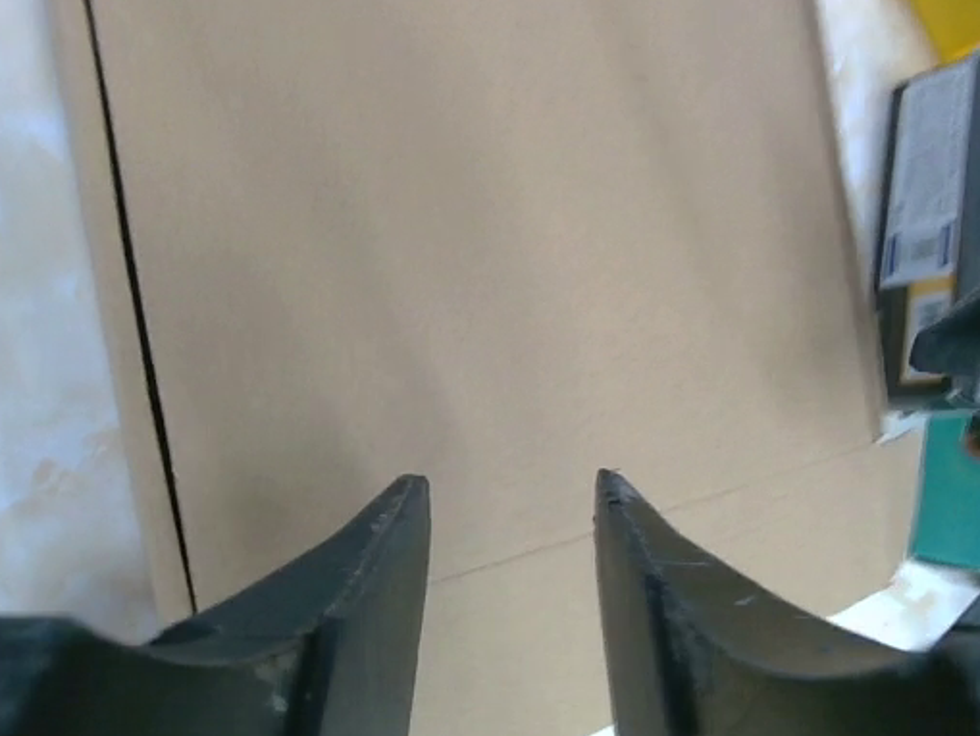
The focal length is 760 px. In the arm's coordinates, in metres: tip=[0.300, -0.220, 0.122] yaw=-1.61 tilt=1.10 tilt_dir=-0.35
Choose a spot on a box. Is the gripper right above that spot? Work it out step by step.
Box: pixel (954, 114)
Where the gripper would land: (404, 495)
Gap right in the picture ≈ 0.306 m
Gap up in the picture ≈ 0.197 m
Picture right, in the arm's axes = (cos(yaw), sin(yaw)) = (cos(-1.61), sin(-1.61)) = (-0.039, -0.999)
Picture up, in the arm's axes = (-sin(yaw), cos(yaw)) = (0.999, -0.039)
Move = gap right · picture right + gap up · picture up = 0.306 · (-0.039, -0.999) + 0.197 · (0.999, -0.039) = (0.185, -0.313) m
Target = tip + move = (0.300, -0.220) + (0.185, -0.313) = (0.485, -0.533) m
Length of the move = √(0.185² + (-0.313)²) = 0.364 m
Lined up (within 0.02 m)? 0.364 ≥ 0.02, so no
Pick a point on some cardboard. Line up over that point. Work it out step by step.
Cardboard: pixel (484, 203)
Where the gripper would land: (404, 495)
Gap right in the picture ≈ 0.020 m
Gap up in the picture ≈ 0.082 m
Picture right, in the arm's axes = (cos(yaw), sin(yaw)) = (cos(-1.61), sin(-1.61)) = (-0.039, -0.999)
Picture up, in the arm's axes = (-sin(yaw), cos(yaw)) = (0.999, -0.039)
Move = gap right · picture right + gap up · picture up = 0.020 · (-0.039, -0.999) + 0.082 · (0.999, -0.039) = (0.081, -0.023) m
Target = tip + move = (0.300, -0.220) + (0.081, -0.023) = (0.381, -0.243) m
Length of the move = √(0.081² + (-0.023)²) = 0.084 m
Already lined up (within 0.02 m)? 0.084 ≥ 0.02, so no
